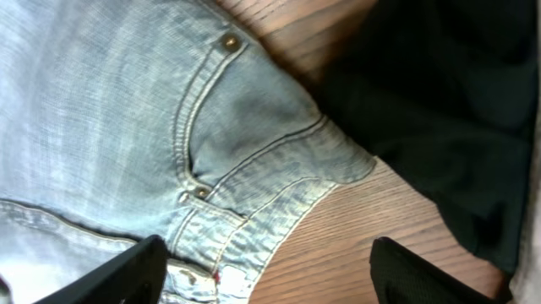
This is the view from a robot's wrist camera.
The side of the gripper that the black cloth at [428, 96] is on is the right.
In the pointing direction, the distance still to close between the jaws and the black cloth at [428, 96] is 0.050 m.
